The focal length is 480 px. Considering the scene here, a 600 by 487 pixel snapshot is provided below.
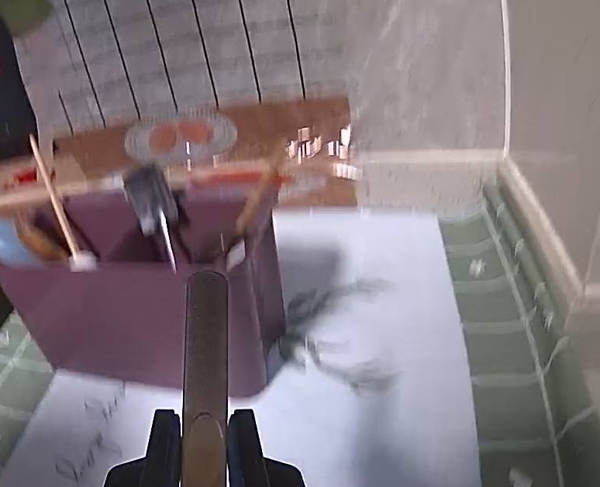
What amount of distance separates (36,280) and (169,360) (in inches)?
3.88

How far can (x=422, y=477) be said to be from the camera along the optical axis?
0.757ft

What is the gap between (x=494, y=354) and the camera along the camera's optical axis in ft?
0.970

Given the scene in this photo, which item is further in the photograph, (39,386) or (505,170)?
(505,170)

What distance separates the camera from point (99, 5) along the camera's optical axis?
0.378 metres

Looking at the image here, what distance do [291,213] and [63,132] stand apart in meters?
0.256

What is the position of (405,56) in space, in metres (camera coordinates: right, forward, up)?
(0.097, 0.389, 0.162)

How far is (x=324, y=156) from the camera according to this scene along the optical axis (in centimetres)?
44.4

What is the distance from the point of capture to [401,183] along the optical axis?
442mm

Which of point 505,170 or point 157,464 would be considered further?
point 505,170

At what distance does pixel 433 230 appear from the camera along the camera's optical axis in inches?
16.88

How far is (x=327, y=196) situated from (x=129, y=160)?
206mm

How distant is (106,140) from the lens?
1.504 ft

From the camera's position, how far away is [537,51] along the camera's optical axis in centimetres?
30.6

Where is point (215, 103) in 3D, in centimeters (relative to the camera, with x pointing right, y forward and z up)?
(-7.4, 43.0, 13.2)

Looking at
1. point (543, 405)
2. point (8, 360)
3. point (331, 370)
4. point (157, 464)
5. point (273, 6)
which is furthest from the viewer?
point (273, 6)

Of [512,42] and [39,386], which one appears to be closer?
[39,386]

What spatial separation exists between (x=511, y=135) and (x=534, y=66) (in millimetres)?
96

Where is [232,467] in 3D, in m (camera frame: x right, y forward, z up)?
(-0.013, 0.089, -0.045)

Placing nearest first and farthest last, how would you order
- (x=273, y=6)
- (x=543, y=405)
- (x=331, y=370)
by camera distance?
(x=543, y=405), (x=331, y=370), (x=273, y=6)

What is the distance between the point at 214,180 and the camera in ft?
1.537

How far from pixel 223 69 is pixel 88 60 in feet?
0.442

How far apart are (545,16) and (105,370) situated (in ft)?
1.309
